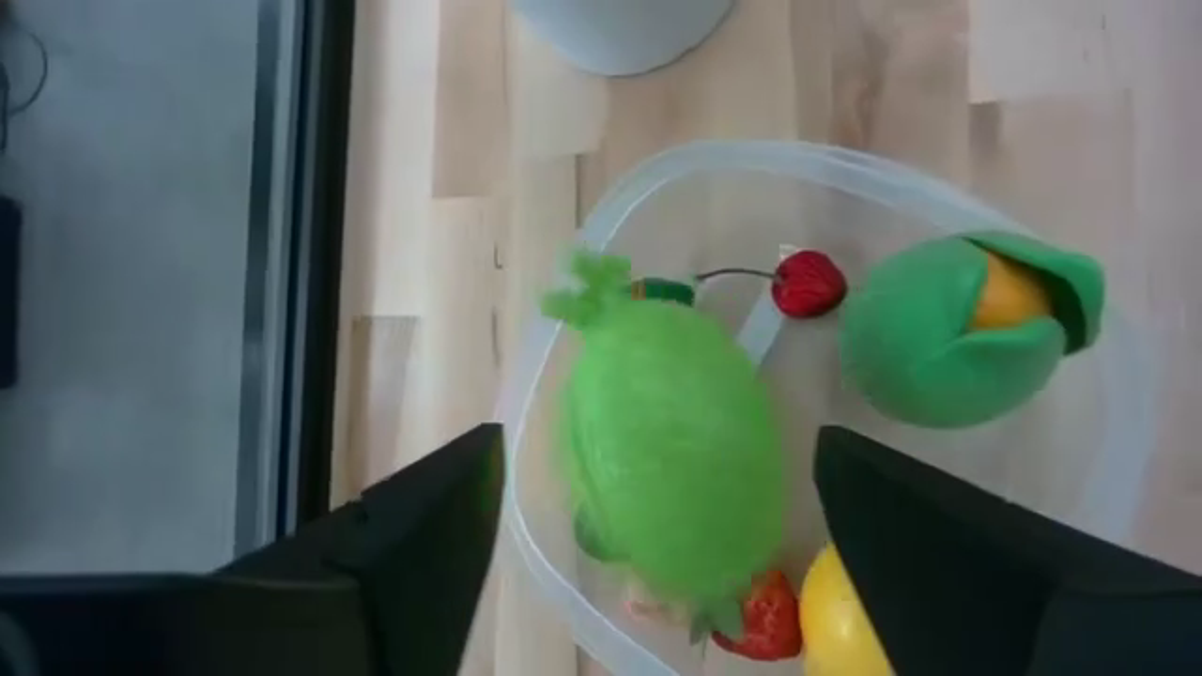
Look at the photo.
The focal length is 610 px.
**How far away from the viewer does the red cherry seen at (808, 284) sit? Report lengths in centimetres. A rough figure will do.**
approx. 25 cm

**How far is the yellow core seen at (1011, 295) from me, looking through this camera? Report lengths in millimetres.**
approx. 159 mm

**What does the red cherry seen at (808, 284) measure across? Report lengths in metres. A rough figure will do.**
approx. 0.03 m

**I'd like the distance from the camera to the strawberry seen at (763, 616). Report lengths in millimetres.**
approx. 235 mm

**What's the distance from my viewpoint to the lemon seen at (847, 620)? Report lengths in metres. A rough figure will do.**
approx. 0.21 m

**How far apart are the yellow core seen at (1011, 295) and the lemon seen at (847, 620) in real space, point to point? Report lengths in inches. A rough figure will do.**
approx. 5 in

